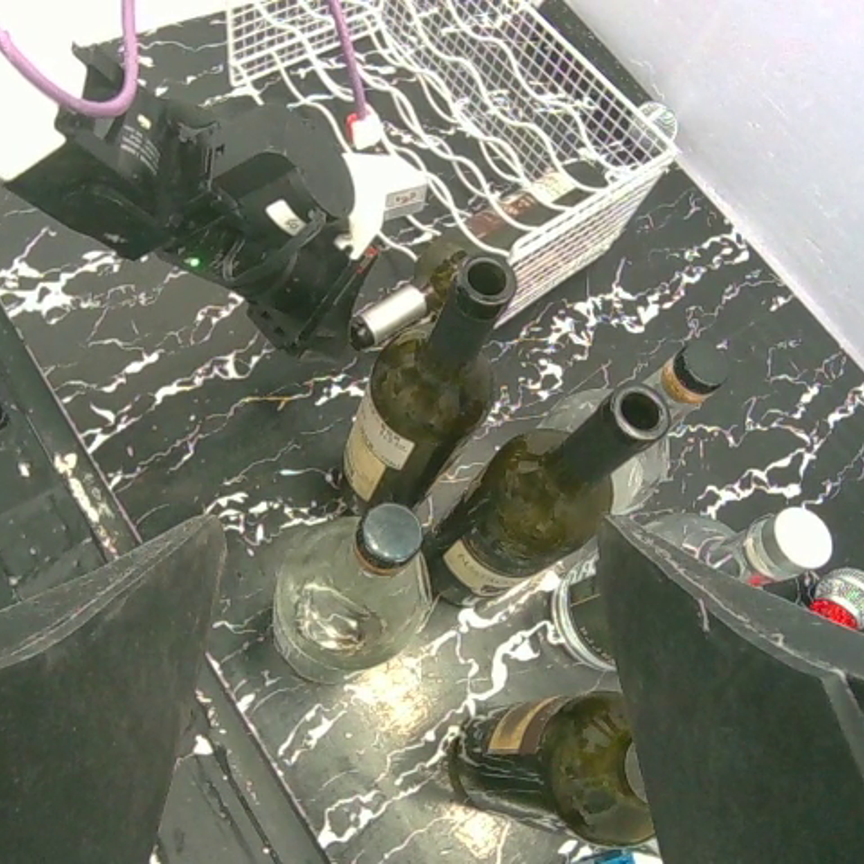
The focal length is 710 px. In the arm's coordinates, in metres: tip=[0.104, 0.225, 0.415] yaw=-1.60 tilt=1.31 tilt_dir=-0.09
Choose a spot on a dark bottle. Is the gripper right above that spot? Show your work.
Dark bottle: at (427, 396)
Spot straight below the gripper: (302, 698)
Error right in the picture ~ 0.048 m
Error up in the picture ~ 0.140 m
Picture right, in the arm's axes = (cos(yaw), sin(yaw)) = (cos(-1.60), sin(-1.60)) = (-0.029, -1.000)
Picture up, in the arm's axes = (-sin(yaw), cos(yaw)) = (1.000, -0.029)
Move = error right * picture right + error up * picture up = 0.048 * (-0.029, -1.000) + 0.140 * (1.000, -0.029) = (0.139, -0.052) m
Target = tip + move = (0.104, 0.225) + (0.139, -0.052) = (0.243, 0.173) m
Length of the move = sqrt(0.139**2 + (-0.052)**2) = 0.148 m
Lined up (within 0.02 m)? 0.148 >= 0.02, so no
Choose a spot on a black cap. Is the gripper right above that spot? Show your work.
Black cap: at (387, 539)
Spot straight below the gripper: (302, 698)
Error right in the picture ~ 0.020 m
Error up in the picture ~ 0.045 m
Picture right, in the arm's axes = (cos(yaw), sin(yaw)) = (cos(-1.60), sin(-1.60)) = (-0.029, -1.000)
Picture up, in the arm's axes = (-sin(yaw), cos(yaw)) = (1.000, -0.029)
Move = error right * picture right + error up * picture up = 0.020 * (-0.029, -1.000) + 0.045 * (1.000, -0.029) = (0.044, -0.021) m
Target = tip + move = (0.104, 0.225) + (0.044, -0.021) = (0.148, 0.204) m
Length of the move = sqrt(0.044**2 + (-0.021)**2) = 0.049 m
Lined up (within 0.02 m)? 0.049 >= 0.02, so no
